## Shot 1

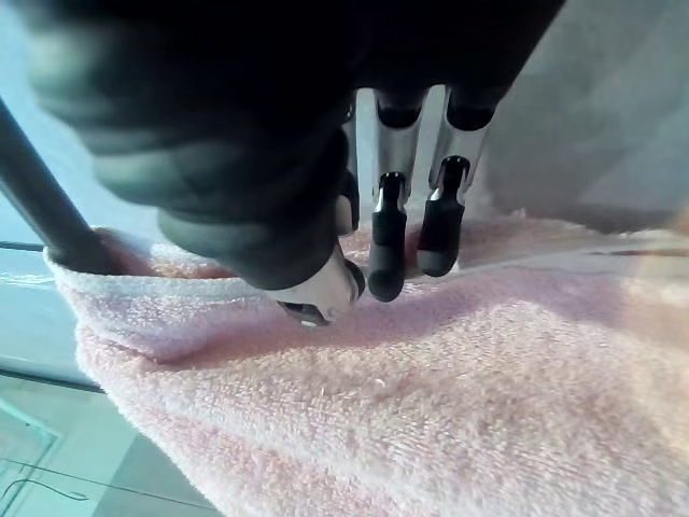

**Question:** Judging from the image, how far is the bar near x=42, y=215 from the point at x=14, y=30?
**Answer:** About 2.6 in.

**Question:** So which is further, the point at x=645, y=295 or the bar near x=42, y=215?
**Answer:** I think the point at x=645, y=295.

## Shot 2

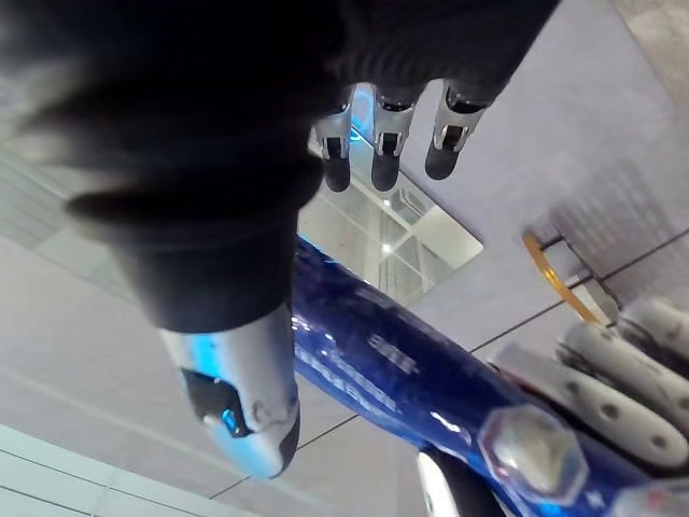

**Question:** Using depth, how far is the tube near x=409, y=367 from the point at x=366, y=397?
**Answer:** Close to 0.6 in.

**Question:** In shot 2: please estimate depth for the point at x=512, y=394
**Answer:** Roughly 3.5 in from the viewpoint.

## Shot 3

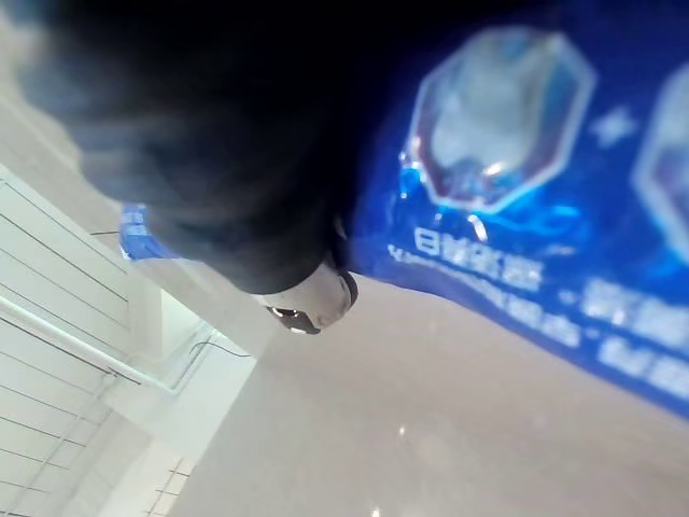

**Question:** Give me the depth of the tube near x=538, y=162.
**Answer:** Depth: 2.8 in.

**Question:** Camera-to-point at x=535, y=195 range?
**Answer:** 2.8 in, roughly.

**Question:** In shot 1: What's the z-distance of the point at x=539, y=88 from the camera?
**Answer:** Estimated at 3.7 in.

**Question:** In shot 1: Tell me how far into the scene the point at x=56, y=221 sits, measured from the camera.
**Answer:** Close to 4.3 in.

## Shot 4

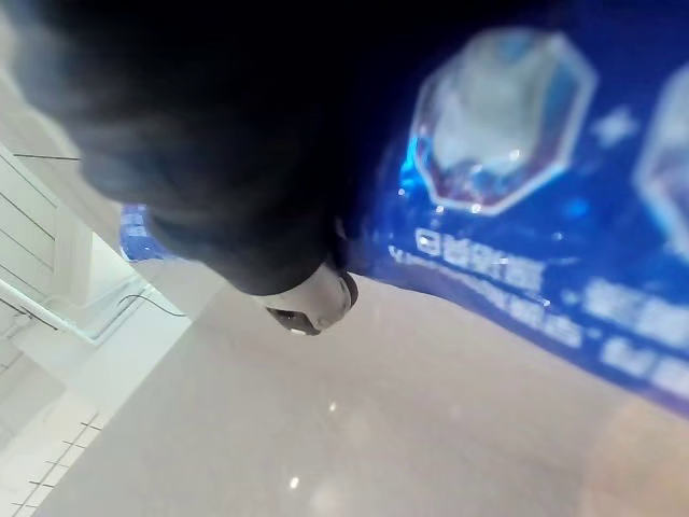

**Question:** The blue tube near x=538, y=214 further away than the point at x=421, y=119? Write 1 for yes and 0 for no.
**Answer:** 0

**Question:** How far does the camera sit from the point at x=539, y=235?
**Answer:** Around 1.8 in.

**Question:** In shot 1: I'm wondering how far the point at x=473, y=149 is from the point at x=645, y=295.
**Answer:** approx 5.2 in

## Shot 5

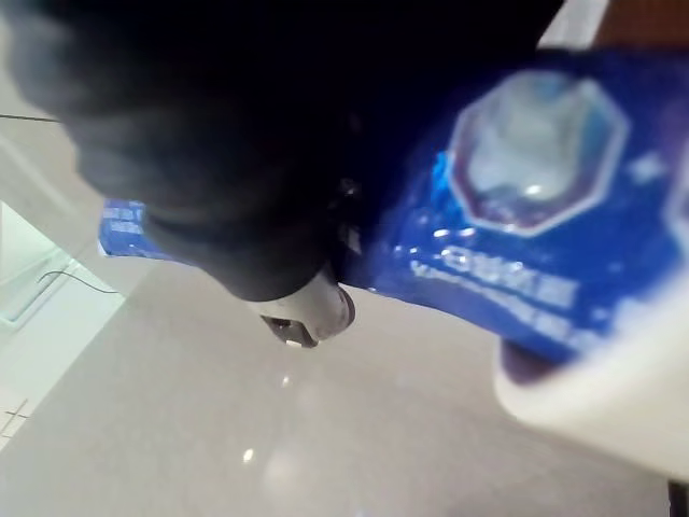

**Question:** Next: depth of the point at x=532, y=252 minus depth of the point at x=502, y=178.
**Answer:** -1.0 in.

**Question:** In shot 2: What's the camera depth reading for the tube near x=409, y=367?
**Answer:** Somewhere near 3.9 in.

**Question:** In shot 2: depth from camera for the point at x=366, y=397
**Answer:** It's roughly 3.9 in from the lens.

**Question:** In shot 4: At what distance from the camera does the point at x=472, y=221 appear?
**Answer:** Close to 2.6 in.

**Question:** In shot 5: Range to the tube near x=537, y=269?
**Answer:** Close to 2.5 in.

